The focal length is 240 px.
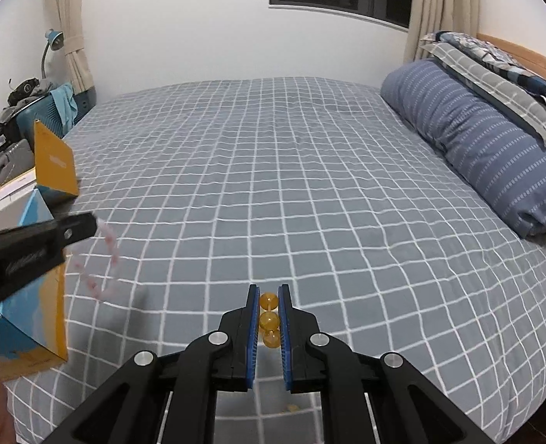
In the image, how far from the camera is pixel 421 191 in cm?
42.1

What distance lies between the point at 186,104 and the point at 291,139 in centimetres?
50.8

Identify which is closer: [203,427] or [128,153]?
[203,427]

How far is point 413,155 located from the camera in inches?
22.83

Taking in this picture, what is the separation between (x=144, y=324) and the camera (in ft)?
0.721

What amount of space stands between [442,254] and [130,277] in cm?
44.4

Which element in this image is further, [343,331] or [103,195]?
[103,195]

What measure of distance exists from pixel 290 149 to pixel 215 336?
1.728 feet

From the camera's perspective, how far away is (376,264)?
0.286m

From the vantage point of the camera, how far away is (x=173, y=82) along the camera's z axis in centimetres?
97.2

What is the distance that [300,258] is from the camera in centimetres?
29.1

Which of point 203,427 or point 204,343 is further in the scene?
point 204,343

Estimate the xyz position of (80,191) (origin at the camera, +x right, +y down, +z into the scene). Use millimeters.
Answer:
(-454, -79, 426)

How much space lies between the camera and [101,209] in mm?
361

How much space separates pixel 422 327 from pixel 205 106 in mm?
907

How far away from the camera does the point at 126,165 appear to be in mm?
503

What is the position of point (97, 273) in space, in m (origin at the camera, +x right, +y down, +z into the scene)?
(-0.240, 0.067, 0.257)

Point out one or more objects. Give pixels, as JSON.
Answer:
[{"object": "amber bead bracelet", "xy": [269, 321]}]
